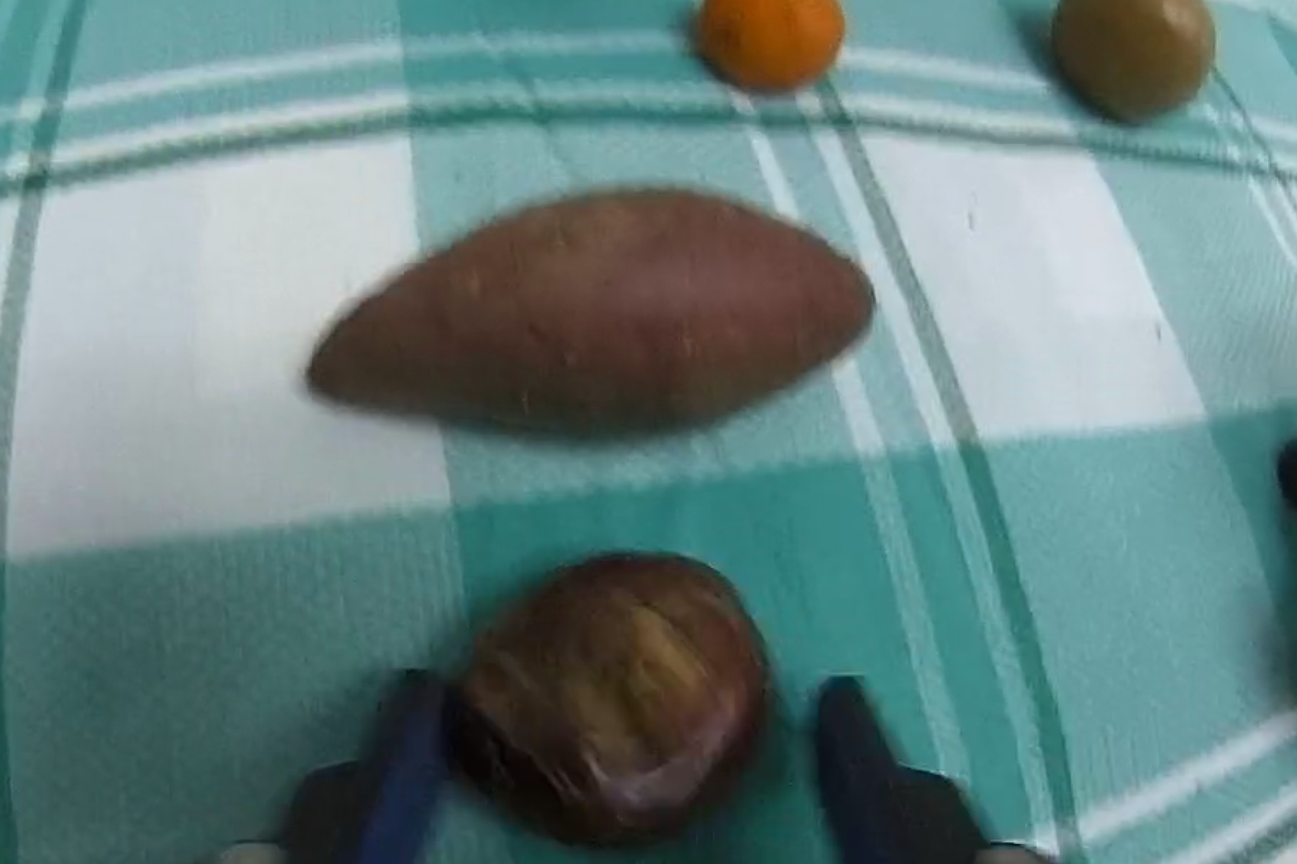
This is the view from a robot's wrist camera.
From the green-and-white checked cloth near (174, 522) to the sweet potato near (591, 315) it is 7.3 centimeters.
In this image, the depth of the green-brown round fruit near (1132, 39) is roughly 18.6 centimeters.
The dark brown wrinkled fruit near (614, 693) sits 10.9 centimeters from the camera.
The sweet potato is roughly 3.6 centimeters across.
The range from the camera to the green-and-white checked cloth is 12.8 centimeters.
